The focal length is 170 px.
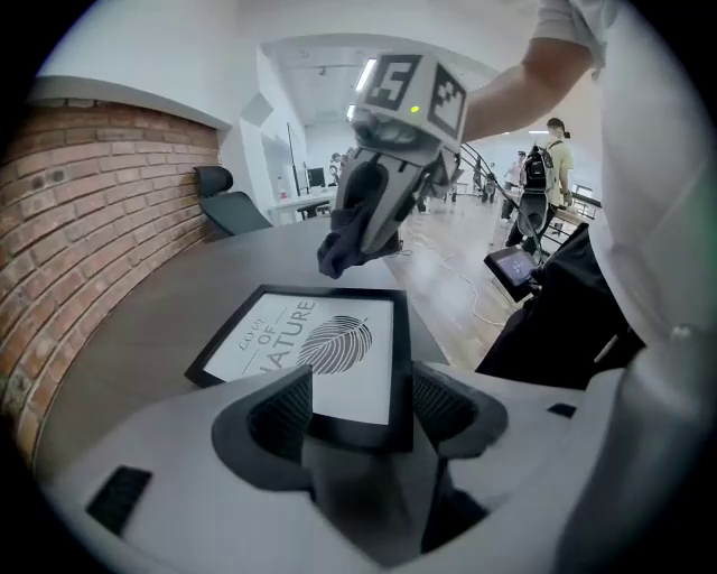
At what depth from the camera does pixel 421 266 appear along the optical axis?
1.830 meters

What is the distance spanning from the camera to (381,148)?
143 mm

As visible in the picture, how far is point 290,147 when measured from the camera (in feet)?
5.869

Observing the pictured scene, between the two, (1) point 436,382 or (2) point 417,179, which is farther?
(2) point 417,179

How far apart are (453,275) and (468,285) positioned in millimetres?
210

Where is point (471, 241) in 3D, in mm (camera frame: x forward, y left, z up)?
(2302, -1667, 651)

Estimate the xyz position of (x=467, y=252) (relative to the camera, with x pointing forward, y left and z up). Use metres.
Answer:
(2.031, -1.405, 0.416)

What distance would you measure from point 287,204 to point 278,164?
0.820 m

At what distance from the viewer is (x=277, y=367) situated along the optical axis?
128 mm

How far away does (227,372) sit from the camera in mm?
119

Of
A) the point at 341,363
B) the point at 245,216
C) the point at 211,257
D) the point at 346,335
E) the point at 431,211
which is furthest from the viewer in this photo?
the point at 431,211

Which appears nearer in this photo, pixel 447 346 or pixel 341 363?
pixel 341 363

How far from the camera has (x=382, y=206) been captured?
152 millimetres

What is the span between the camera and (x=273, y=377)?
6.2cm

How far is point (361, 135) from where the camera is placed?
0.445 ft

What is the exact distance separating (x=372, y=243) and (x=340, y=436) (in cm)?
16.2

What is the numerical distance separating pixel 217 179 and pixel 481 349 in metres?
1.891
